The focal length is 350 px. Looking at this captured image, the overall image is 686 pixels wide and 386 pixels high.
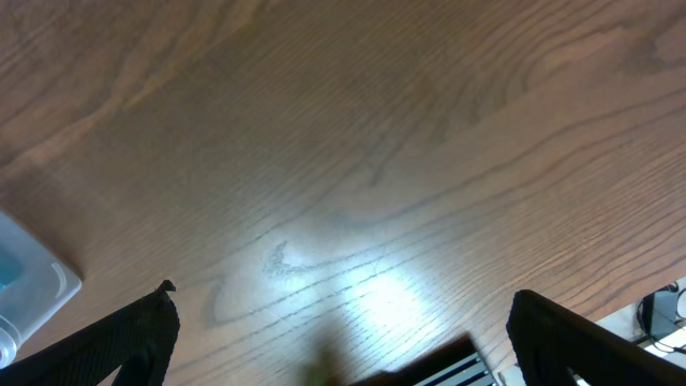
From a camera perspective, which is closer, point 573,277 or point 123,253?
point 123,253

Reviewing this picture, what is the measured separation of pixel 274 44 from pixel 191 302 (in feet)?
0.882

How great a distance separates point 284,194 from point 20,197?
0.249m

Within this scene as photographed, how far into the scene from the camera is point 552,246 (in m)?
0.357

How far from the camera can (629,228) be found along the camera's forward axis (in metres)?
0.354

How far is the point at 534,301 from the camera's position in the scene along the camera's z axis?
84 mm

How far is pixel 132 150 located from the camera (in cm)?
31.8

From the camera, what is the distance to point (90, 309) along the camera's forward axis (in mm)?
359

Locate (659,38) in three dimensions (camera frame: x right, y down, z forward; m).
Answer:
(0.284, -0.136, 0.307)

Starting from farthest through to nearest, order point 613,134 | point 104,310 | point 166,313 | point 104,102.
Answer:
point 104,310 → point 613,134 → point 104,102 → point 166,313

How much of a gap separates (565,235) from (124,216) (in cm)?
44.0

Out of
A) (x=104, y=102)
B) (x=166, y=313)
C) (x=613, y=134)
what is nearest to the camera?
(x=166, y=313)

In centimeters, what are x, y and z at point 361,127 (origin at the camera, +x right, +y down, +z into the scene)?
(2.0, -5.9, 31.9)

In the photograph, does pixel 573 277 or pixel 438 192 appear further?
pixel 573 277

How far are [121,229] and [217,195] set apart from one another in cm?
10.2

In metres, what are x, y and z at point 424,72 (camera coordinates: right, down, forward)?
(0.076, -0.106, 0.308)

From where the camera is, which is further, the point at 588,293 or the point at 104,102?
the point at 588,293

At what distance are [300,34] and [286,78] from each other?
0.126 ft

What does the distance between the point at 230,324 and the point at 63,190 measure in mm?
208

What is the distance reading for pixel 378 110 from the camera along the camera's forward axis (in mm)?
316

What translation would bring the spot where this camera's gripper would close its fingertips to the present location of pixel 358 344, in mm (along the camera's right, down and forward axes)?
(21, 133, 285)

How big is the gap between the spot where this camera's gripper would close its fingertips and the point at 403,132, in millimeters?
251

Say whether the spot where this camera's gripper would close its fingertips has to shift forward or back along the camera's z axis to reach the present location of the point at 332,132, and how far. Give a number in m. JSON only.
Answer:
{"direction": "forward", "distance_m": 0.225}

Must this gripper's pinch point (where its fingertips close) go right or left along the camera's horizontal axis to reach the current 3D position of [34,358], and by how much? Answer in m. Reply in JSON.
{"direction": "left", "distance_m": 0.054}

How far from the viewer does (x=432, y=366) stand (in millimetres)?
391

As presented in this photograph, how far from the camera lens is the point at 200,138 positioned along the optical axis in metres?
0.317

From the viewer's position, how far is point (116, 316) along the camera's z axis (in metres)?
0.076
